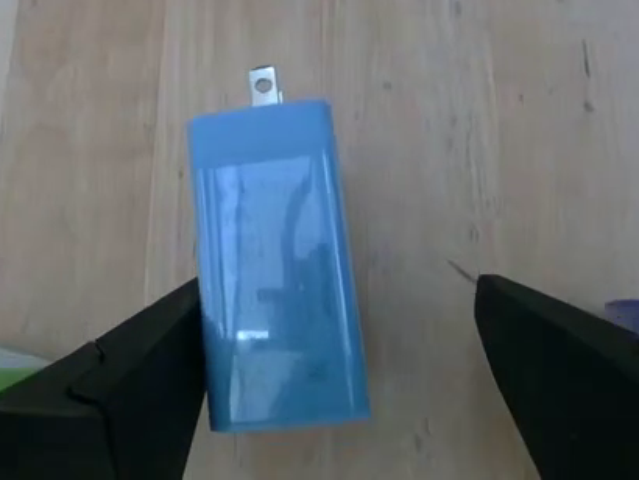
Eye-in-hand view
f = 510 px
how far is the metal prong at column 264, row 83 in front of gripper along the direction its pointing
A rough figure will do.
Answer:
2 in.
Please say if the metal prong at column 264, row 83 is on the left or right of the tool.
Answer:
Left.
